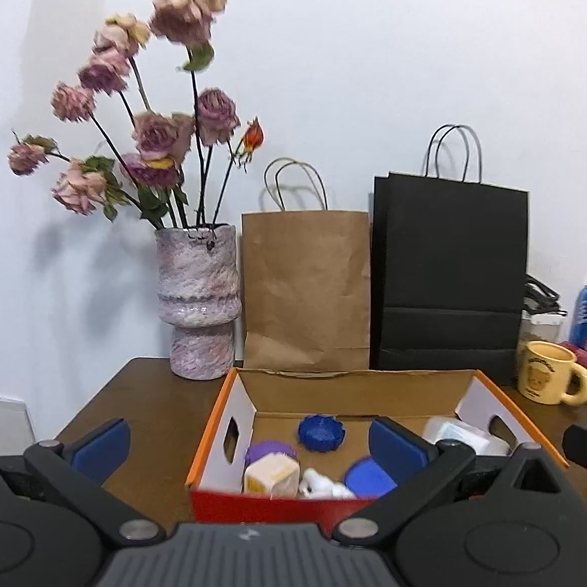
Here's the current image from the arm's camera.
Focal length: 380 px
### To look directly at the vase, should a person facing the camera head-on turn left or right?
right

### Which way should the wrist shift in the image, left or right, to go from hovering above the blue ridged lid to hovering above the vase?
left

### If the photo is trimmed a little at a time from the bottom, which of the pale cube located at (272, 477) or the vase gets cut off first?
the pale cube

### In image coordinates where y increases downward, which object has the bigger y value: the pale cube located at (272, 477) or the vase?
the pale cube

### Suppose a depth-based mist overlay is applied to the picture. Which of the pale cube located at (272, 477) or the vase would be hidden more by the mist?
the vase

